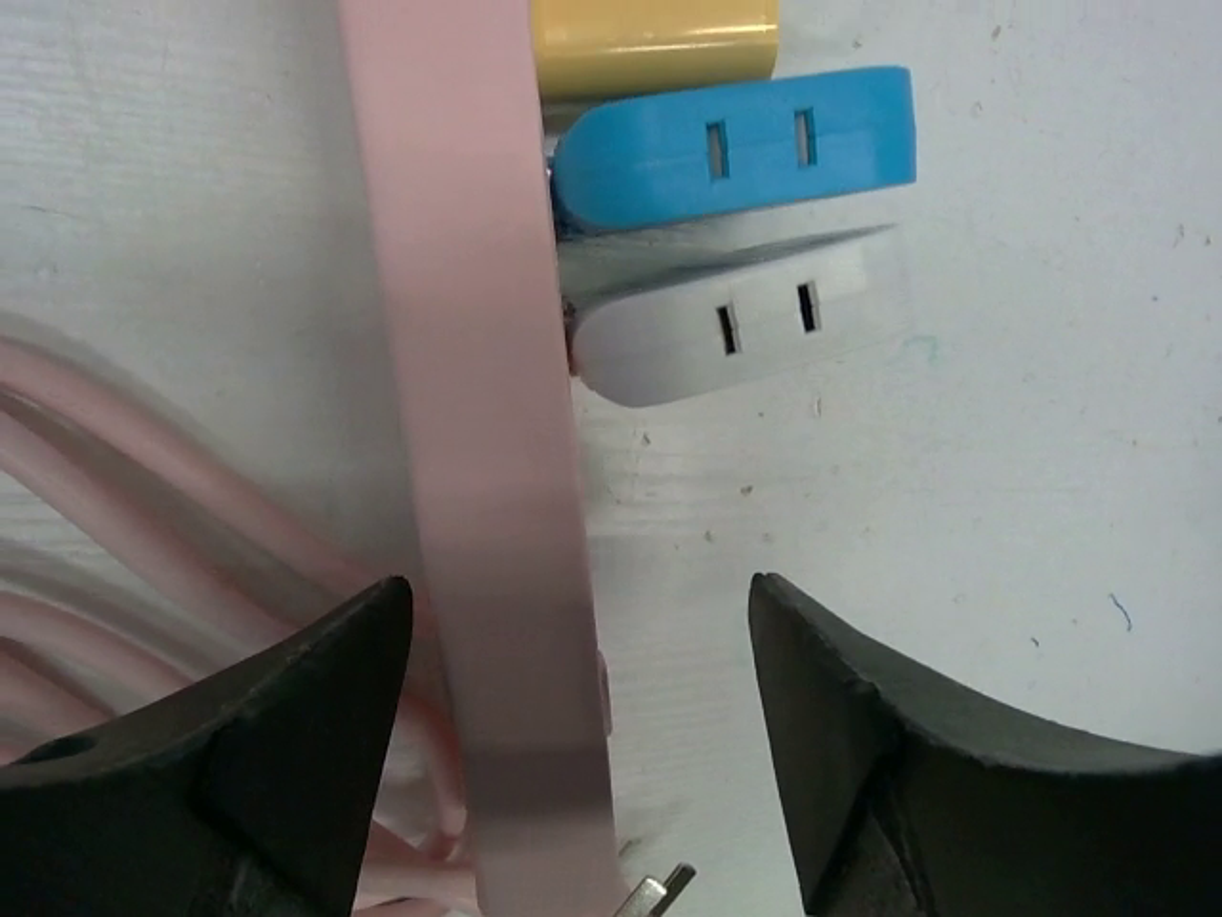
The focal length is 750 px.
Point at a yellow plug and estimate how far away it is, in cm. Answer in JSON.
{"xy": [600, 48], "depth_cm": 11.6}
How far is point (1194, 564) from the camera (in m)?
0.286
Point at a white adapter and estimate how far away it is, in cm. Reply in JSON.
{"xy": [808, 300], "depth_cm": 10.9}
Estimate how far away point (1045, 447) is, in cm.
23.6
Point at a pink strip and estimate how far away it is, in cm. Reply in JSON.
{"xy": [443, 71], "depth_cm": 10.3}
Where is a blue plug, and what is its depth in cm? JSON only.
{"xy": [673, 157], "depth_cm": 10.1}
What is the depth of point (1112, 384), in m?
0.241
